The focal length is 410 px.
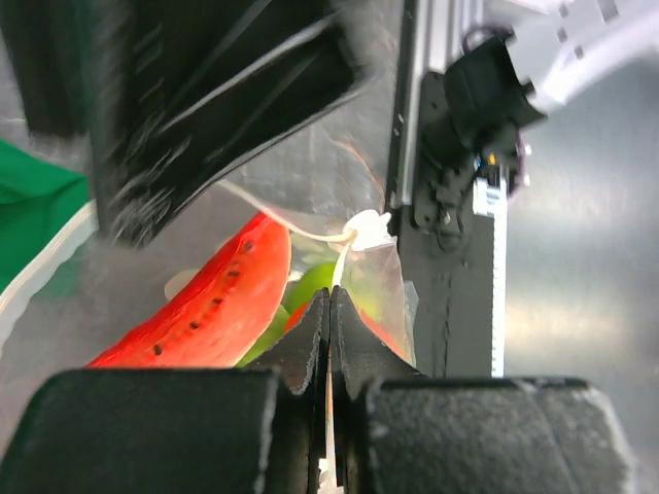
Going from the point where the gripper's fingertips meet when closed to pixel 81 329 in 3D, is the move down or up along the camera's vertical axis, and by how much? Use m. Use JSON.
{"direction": "down", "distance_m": 0.051}

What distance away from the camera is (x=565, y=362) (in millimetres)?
442

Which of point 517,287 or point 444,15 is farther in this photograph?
point 444,15

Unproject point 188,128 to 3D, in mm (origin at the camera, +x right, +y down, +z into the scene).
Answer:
(-33, -27, 91)

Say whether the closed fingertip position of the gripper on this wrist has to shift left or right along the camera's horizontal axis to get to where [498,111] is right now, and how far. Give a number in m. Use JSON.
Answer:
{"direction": "right", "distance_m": 0.136}

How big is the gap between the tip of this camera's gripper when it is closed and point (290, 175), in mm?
287

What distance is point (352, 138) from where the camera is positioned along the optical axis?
0.44 meters

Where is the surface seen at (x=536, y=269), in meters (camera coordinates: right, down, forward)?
(0.231, 0.023, 0.460)

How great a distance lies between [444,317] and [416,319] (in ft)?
0.10

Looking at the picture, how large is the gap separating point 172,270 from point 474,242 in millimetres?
314

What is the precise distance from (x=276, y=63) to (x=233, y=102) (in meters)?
0.01

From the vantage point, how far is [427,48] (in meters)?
0.49

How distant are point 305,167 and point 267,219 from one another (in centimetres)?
21.5

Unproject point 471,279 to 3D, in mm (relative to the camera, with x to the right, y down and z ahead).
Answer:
(147, 33, 435)

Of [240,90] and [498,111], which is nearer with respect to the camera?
[240,90]

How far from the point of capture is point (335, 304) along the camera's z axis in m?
0.13

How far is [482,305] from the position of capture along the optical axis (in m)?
0.43

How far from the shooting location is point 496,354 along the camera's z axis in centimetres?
42.4

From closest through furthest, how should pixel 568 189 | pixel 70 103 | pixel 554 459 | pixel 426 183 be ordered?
pixel 554 459 → pixel 70 103 → pixel 426 183 → pixel 568 189

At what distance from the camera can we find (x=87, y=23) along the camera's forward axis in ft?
0.21

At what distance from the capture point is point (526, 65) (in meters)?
0.31

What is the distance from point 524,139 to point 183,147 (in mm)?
500

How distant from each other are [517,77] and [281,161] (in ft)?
0.75

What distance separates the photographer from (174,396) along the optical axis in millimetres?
33

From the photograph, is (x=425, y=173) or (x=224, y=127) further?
(x=425, y=173)

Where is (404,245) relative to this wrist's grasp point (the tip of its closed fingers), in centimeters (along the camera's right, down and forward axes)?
(7.4, -2.2, 27.8)

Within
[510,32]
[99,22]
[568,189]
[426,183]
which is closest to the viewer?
[99,22]
